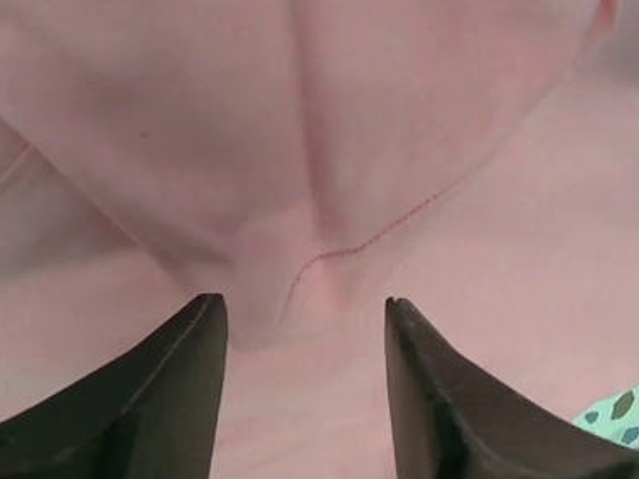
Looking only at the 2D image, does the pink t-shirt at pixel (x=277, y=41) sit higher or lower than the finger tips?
higher
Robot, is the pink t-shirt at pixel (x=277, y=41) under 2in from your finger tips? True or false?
false
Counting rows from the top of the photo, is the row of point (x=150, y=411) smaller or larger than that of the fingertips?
larger
